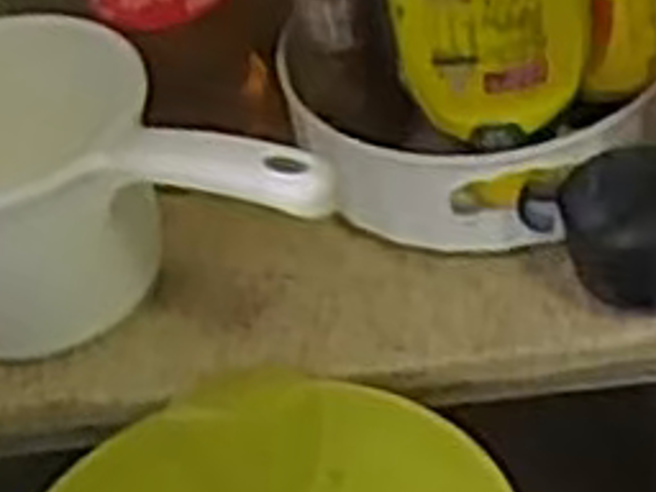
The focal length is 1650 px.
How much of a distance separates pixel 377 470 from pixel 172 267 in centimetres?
16.8

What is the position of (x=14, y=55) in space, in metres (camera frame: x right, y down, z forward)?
(-0.155, -0.095, 0.831)

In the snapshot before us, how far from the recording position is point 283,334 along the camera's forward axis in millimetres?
844

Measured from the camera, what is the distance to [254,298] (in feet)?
2.83

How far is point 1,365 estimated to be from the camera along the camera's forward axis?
842 mm

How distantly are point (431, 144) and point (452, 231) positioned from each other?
0.151 ft

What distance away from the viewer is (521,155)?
0.81m

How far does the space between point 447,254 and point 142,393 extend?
16.8cm

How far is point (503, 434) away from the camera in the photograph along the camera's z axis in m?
0.95

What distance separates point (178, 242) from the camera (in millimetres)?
895

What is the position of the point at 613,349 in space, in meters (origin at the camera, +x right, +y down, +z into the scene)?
(0.139, 0.051, 0.797)

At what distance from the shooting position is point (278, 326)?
849mm

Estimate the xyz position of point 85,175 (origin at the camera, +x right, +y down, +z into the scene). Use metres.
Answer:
(-0.110, -0.033, 0.769)

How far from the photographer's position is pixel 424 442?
2.608 ft

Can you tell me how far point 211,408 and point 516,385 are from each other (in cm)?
14.7

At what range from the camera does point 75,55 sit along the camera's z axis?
83.3cm

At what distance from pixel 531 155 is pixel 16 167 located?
0.25 metres

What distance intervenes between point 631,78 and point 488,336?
15.8 cm
